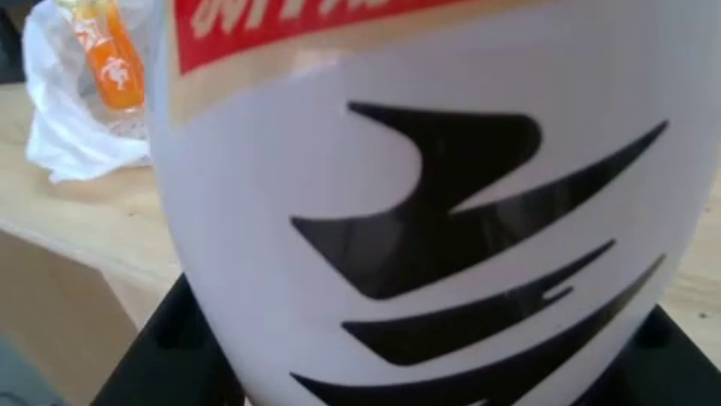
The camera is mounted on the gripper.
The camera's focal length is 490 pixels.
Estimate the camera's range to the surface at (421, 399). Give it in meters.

0.064 meters.

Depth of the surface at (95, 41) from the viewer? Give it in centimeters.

59.0 centimeters.

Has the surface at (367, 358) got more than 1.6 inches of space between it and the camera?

Yes.

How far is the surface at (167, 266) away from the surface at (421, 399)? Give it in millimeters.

383 millimeters.

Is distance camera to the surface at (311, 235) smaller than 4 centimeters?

No.

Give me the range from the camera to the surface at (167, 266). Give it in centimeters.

40.8 centimeters.

